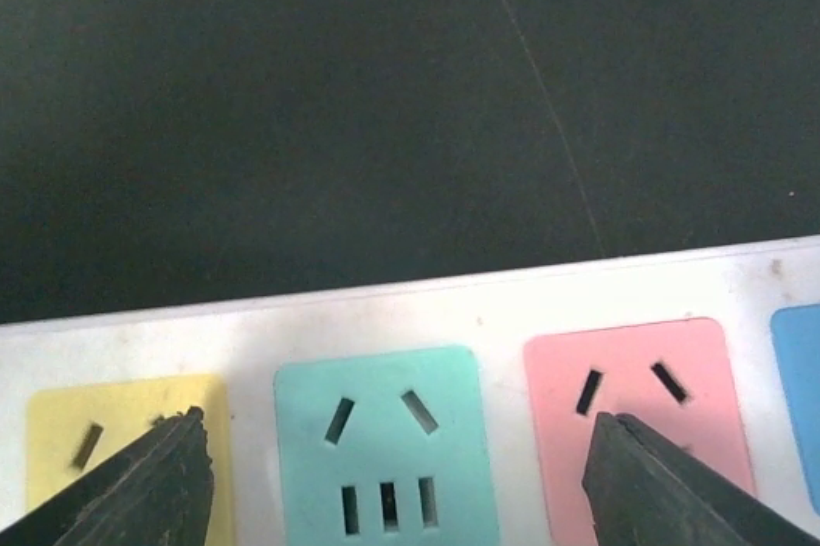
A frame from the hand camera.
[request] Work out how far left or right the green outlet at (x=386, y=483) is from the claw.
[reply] Looks like 0.1 inches left.
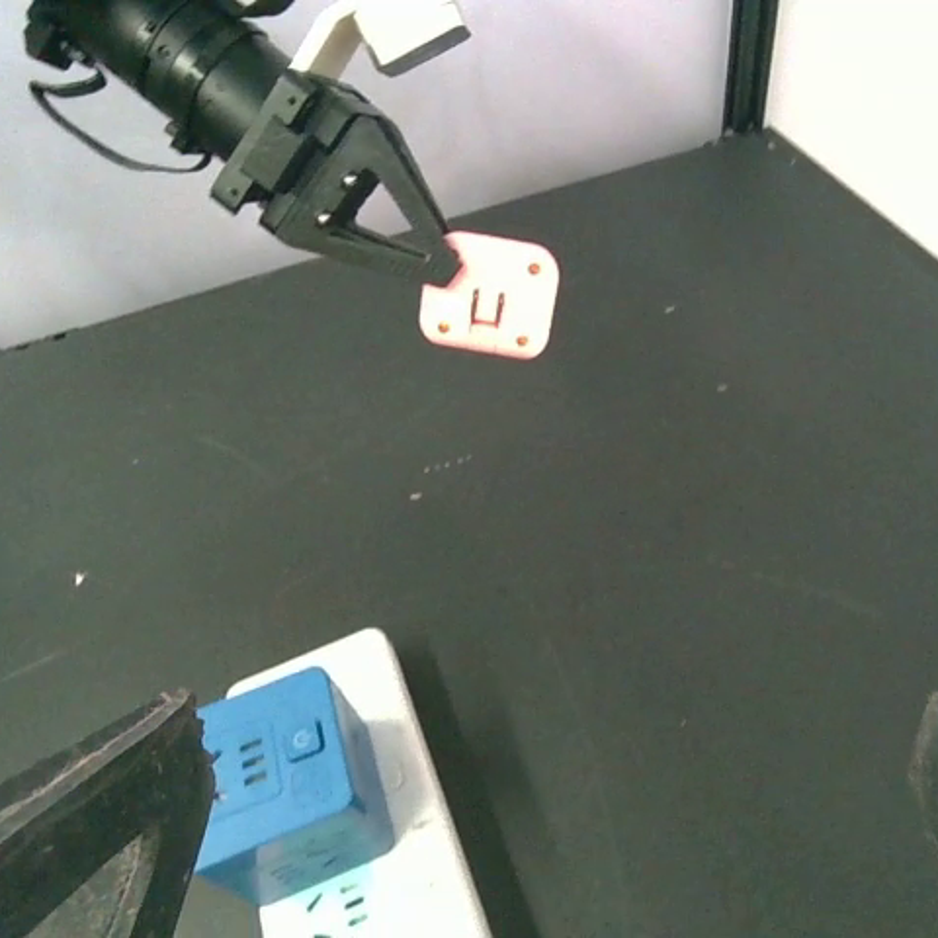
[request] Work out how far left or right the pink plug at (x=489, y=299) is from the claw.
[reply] Looks like 1.3 inches left.
